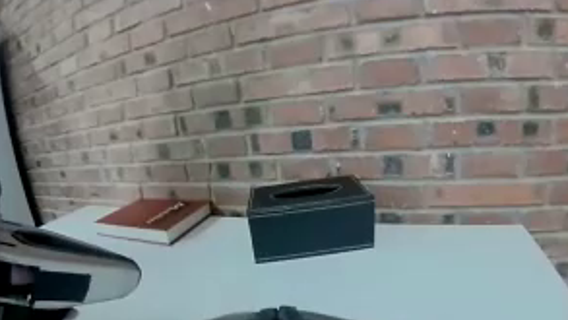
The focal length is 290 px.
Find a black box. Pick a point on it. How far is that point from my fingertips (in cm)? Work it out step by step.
Where the fingertips would meet: at (265, 297), depth ≈ 10.7 cm
Black box: at (303, 220), depth ≈ 44.2 cm
Ahead = object depth − fingertip depth = 44.2 − 10.7 = 33.5 cm
Right of the fingertips ≈ 3.8 cm
Down from the fingertips ≈ 4.0 cm
Straight-line distance = √(ahead² + right² + down²) = √(33.5² + 3.8² + 4.0²) = 34.0 cm
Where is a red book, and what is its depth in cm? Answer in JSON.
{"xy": [159, 222], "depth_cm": 59.3}
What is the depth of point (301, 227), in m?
0.445
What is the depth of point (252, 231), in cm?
44.6
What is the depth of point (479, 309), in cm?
28.4
